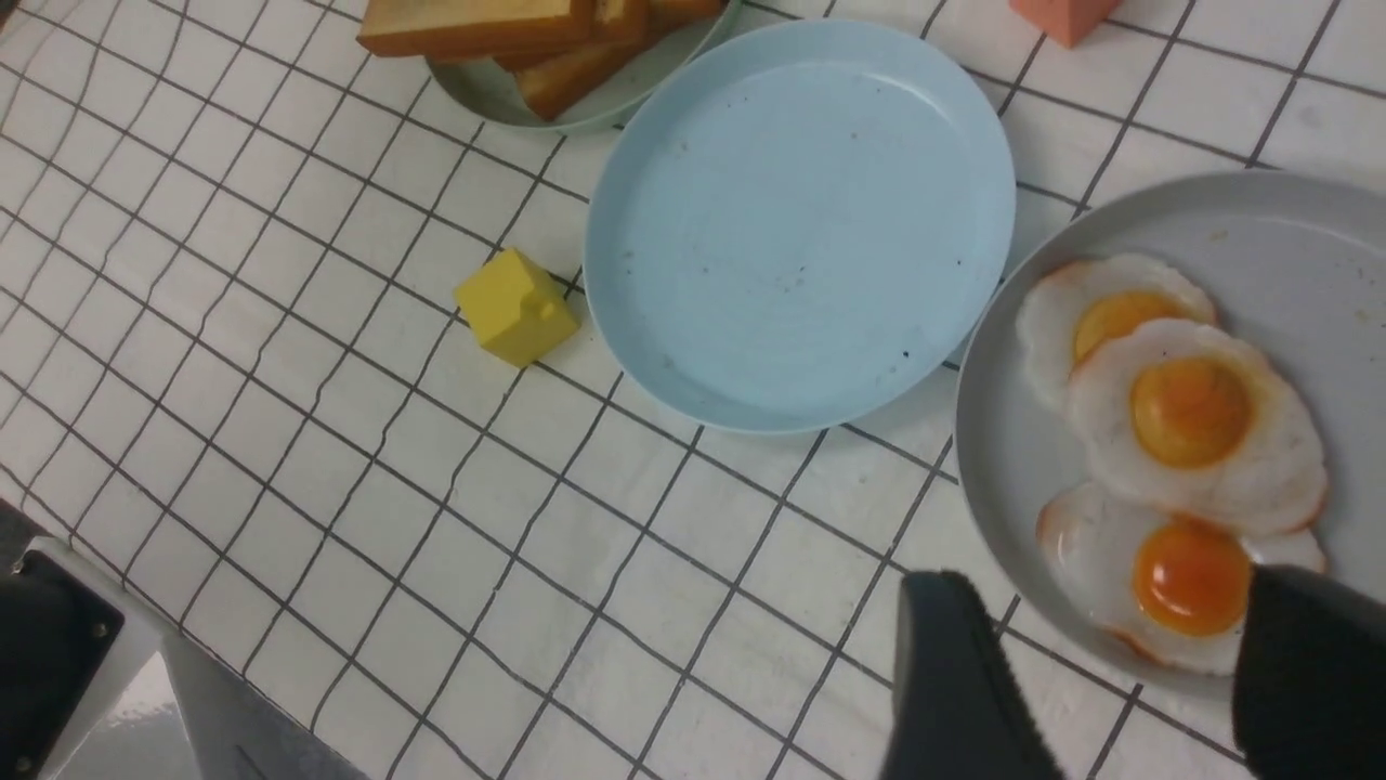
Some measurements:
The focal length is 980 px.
> Set the gripper width for the yellow cube: how wide is it?
A. 0.6 inches B. 0.9 inches C. 1.7 inches D. 1.2 inches
C
> Which one is deeper in the image, the pale green plate near (479, 85) or the yellow cube?
A. the pale green plate B. the yellow cube
A
